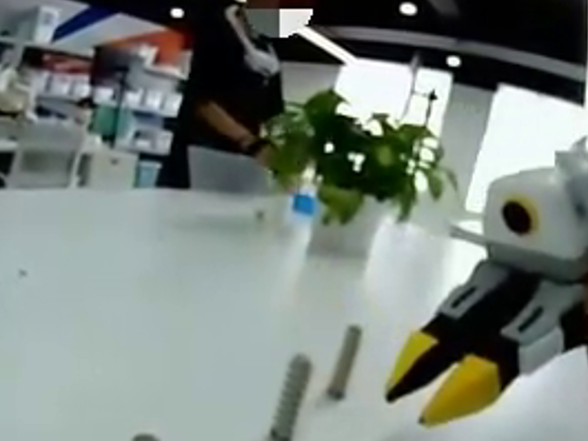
So how far away from us is the spot at pixel x=504, y=151 in this picture in cm? Roughly is fine. Say it as you would aloud.
four hundred fifty-five centimetres
So how far away from us is the spot at pixel x=518, y=127 in this picture in cm? Roughly is fine. Say it as you would aloud.
four hundred fifty centimetres
So how far away from us is the spot at pixel x=160, y=391 in this picture in cm? Roughly is fine. Say it as you would aloud.
thirty centimetres
So how far away from us is the spot at pixel x=560, y=116 in this picture in cm? Roughly is fine. Say it as you would aloud.
four hundred twenty-six centimetres
So how far away from us is the spot at pixel x=526, y=45 in this picture in cm? Roughly is fine. Say it as you would aloud.
four hundred four centimetres
So how far away from us is the spot at pixel x=9, y=402 in this picture in cm? Roughly is fine. Say it as you would aloud.
twenty-four centimetres
What is the distance between the camera and the spot at pixel x=120, y=176 in cm? Roughly is fine. Say it as you would aloud.
three hundred twenty-nine centimetres
